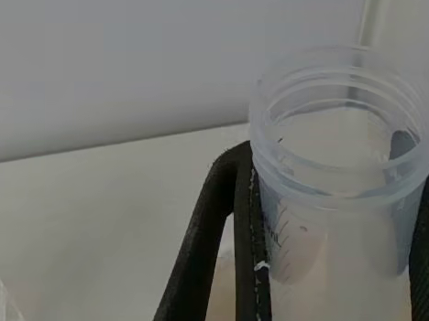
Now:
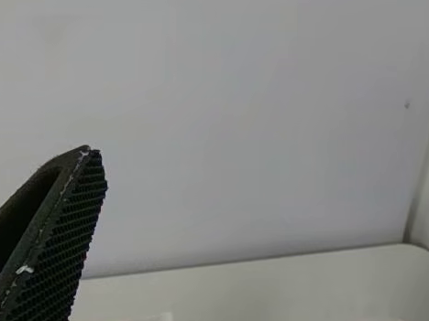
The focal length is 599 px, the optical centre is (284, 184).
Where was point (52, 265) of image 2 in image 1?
on the gripper
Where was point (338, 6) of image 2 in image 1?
out of view
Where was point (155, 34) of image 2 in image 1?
out of view
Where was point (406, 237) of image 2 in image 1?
[351, 101]
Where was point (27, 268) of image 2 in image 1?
on the gripper
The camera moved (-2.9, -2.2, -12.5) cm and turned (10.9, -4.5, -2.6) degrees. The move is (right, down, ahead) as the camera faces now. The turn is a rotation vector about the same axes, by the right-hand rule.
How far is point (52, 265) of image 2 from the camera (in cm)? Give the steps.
Match in image 1: it moves with the camera, so can't triangulate
Estimated depth ≈ 9.8 cm
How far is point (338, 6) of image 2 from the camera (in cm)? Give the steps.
Match in image 1: out of view, so can't triangulate
Estimated depth ≈ 34.0 cm
